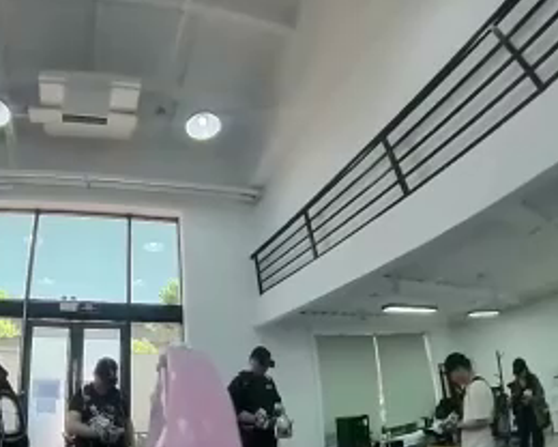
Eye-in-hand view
Depth estimate for the point at [80, 142], please. (Unit: metres) Roughly is fine. Use a full sentence.
The distance between the camera and the point at [80, 142] comes out to 4.5 m.
How much distance separates the camera from the point at [207, 24], in metres? Roughly is fine. Use a full sentence.
The range from the camera to the point at [207, 24] is 4.0 m.
In this image, which is closer: the point at [76, 347] or the point at [374, 297]? Use a full sentence.
Comparing the point at [76, 347] with the point at [374, 297], the nearer to the camera is the point at [76, 347].
What's the distance to the point at [307, 164] from the camera position, in metres? Roughly is fine. Use a full sentence.
Looking through the camera, the point at [307, 164] is about 4.4 m away.
